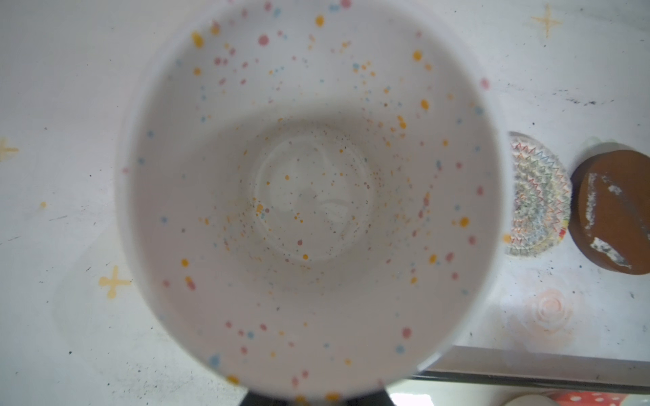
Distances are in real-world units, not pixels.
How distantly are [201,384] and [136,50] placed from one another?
27.1cm

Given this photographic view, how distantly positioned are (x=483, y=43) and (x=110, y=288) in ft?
1.306

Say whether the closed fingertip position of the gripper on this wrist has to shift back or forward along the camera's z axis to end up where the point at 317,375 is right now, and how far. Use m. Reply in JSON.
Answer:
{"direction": "back", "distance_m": 0.036}

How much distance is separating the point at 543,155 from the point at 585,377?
192mm

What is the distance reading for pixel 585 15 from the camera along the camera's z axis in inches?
9.39

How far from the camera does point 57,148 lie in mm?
190

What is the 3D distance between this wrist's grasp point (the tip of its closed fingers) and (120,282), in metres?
0.184

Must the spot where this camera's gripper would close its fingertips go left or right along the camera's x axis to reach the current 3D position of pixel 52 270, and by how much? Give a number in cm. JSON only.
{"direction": "left", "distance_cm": 21.1}

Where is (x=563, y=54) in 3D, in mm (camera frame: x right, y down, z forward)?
(253, -134, 233)

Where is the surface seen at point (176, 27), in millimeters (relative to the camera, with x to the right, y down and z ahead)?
(-126, -141, 205)

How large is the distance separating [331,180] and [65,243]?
0.223m

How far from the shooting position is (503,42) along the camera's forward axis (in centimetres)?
22.9

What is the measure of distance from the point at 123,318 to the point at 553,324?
37.4cm

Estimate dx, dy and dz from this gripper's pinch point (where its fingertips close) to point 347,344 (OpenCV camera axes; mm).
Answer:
(9, -13, -32)

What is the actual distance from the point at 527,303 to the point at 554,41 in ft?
0.808

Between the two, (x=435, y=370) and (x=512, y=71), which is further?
(x=512, y=71)

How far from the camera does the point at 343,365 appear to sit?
0.057 metres

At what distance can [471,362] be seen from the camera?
0.200 m

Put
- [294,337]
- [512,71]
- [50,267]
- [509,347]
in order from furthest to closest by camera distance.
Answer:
[512,71] → [509,347] → [50,267] → [294,337]

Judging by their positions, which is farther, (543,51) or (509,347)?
(543,51)

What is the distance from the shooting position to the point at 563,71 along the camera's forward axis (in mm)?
231

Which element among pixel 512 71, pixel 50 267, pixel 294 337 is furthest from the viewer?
pixel 512 71

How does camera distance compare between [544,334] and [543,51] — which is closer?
[544,334]

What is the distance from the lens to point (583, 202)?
20.8 cm

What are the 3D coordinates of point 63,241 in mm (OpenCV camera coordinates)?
(-205, 35, 185)

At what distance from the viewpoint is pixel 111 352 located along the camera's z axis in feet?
0.595

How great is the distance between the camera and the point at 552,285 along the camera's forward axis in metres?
0.212
